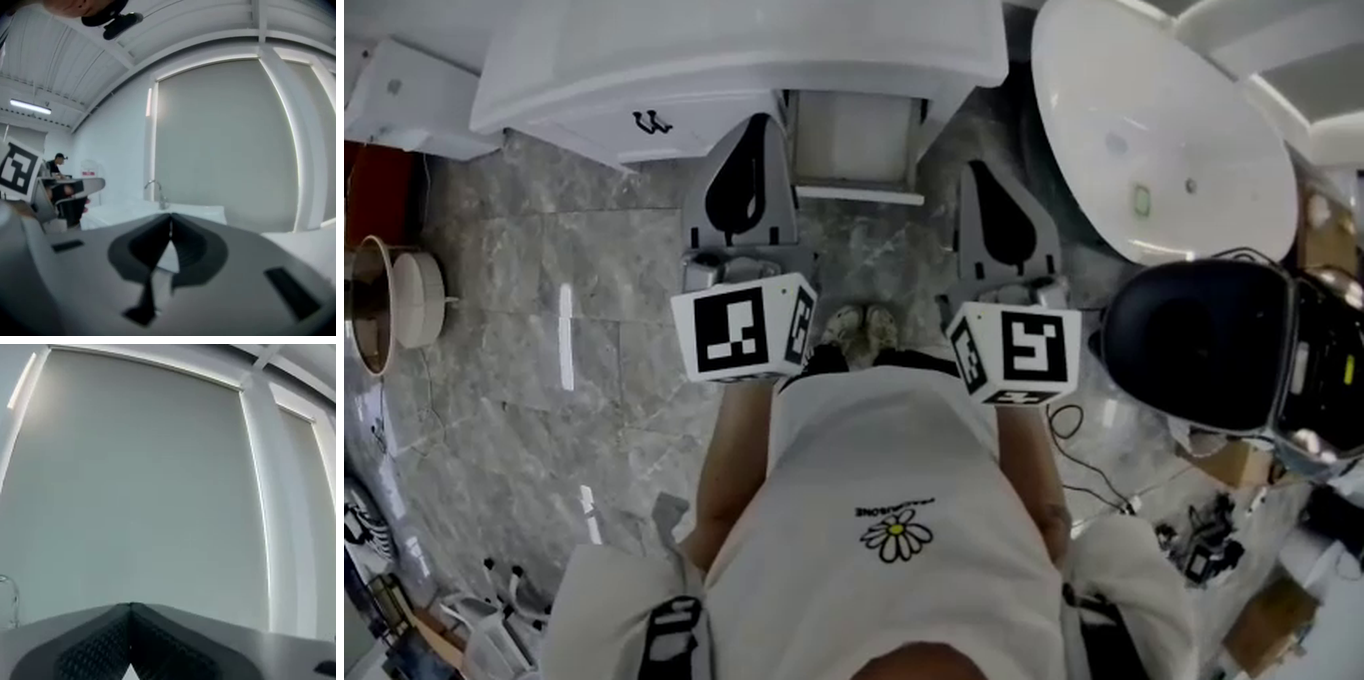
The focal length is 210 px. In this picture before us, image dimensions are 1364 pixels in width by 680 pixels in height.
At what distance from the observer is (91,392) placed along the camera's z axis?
1.096 meters

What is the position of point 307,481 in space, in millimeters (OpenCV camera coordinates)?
(1179, -243, 1641)

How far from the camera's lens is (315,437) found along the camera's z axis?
1.944m

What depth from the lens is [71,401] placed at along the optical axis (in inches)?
40.51

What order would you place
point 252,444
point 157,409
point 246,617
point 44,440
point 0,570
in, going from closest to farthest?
1. point 0,570
2. point 44,440
3. point 246,617
4. point 157,409
5. point 252,444

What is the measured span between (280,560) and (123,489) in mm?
1017

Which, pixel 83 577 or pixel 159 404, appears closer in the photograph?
pixel 83 577

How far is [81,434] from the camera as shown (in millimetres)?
1000

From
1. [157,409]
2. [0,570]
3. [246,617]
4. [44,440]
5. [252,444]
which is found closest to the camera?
[0,570]

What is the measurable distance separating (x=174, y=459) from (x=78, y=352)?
3.392ft

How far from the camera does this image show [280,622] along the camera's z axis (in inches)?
44.62

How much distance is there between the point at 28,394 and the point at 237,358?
162.3 centimetres

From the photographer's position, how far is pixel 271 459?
137.4cm

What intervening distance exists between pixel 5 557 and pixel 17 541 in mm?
92

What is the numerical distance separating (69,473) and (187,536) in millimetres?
674

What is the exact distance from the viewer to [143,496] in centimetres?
104.3

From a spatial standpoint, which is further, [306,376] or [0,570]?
[306,376]

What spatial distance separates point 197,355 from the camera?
134.3 centimetres

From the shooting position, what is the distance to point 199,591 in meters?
1.033

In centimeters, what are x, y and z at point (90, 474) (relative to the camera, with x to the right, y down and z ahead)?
(-37.7, -18.5, 96.5)

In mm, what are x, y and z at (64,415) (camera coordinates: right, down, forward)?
(-558, -542, 991)

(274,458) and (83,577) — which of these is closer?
(83,577)

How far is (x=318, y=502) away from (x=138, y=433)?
1.568 m
